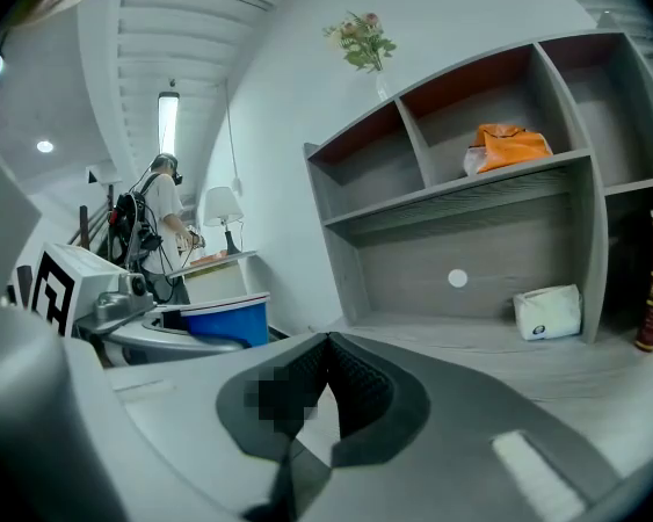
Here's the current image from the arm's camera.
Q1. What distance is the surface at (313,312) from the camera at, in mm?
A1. 946 millimetres

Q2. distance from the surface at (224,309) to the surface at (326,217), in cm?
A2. 45.7 centimetres

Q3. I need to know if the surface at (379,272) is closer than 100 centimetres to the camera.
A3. yes

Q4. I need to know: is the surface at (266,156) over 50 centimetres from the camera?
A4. yes

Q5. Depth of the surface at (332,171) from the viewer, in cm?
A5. 55.8 centimetres

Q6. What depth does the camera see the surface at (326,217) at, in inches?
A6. 20.6 inches

